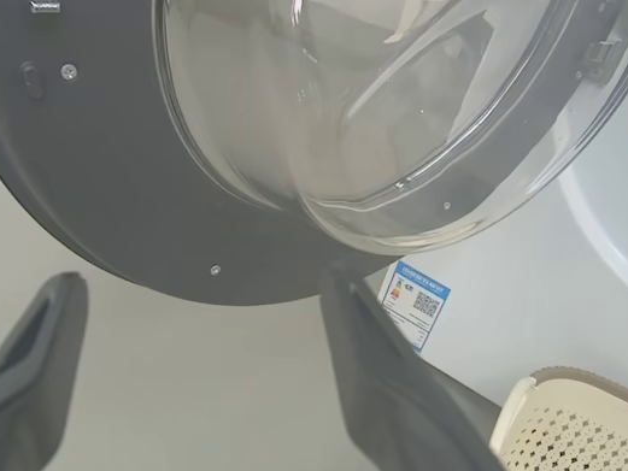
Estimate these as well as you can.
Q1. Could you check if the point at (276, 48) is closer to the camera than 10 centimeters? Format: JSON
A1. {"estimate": false}

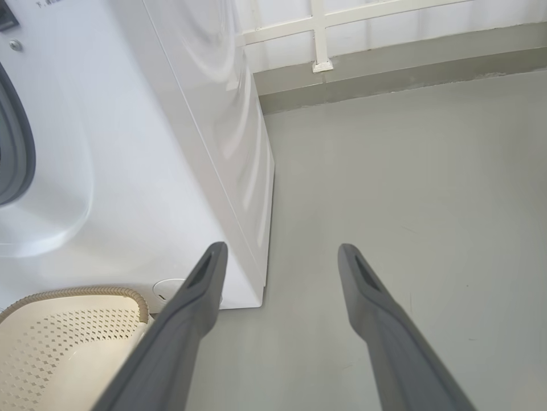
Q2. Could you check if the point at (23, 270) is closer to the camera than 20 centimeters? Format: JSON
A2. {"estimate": false}

